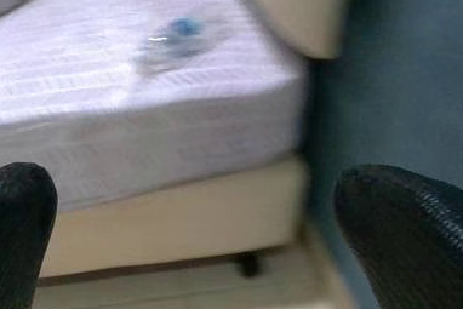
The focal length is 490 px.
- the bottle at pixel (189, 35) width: 6.7 centimetres
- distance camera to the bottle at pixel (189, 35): 80.3 centimetres
